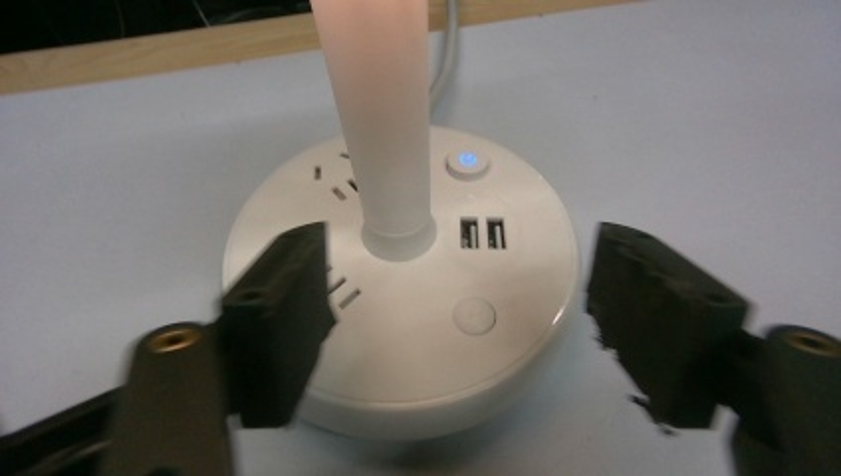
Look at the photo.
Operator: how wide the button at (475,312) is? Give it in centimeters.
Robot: around 1.1 cm
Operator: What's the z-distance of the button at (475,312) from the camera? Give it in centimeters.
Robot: around 12.5 cm
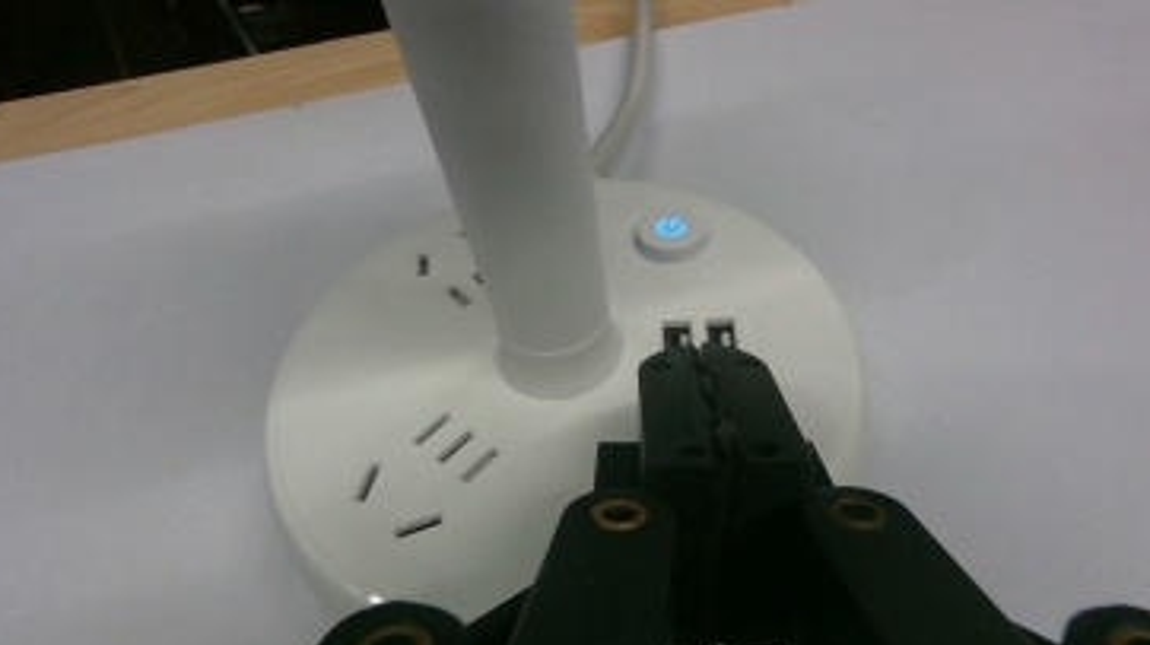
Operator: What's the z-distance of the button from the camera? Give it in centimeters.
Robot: around 15.4 cm
